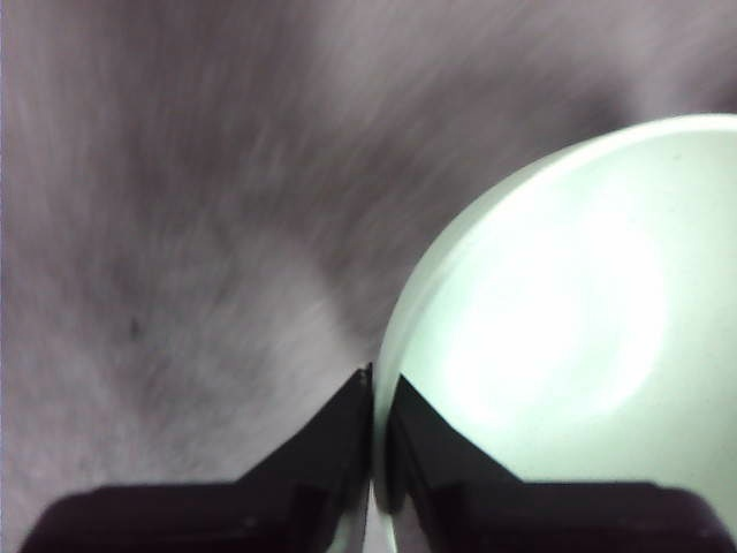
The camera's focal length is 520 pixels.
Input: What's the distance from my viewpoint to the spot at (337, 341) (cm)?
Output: 19.1
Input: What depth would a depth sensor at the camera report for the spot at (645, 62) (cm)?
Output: 20.9
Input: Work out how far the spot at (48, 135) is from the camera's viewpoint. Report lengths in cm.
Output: 16.7
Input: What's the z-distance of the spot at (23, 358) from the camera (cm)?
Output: 17.0
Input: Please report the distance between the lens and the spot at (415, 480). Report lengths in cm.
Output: 8.2
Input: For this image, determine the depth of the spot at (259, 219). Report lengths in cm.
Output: 18.2
